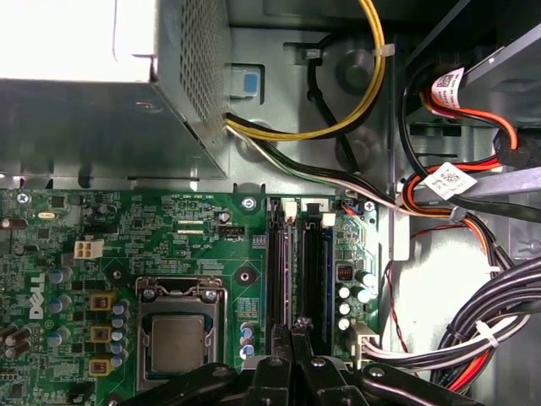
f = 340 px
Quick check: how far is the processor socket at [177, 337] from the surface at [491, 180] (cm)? approx 17.3 centimetres
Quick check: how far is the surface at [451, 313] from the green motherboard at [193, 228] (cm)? approx 17.5 centimetres
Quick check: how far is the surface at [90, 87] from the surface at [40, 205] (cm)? approx 17.0 centimetres
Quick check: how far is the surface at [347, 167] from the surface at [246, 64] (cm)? approx 9.3 centimetres
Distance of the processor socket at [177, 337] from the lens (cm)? It's roughly 19.1 centimetres from the lens.
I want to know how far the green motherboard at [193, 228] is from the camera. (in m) That's 0.200 metres.
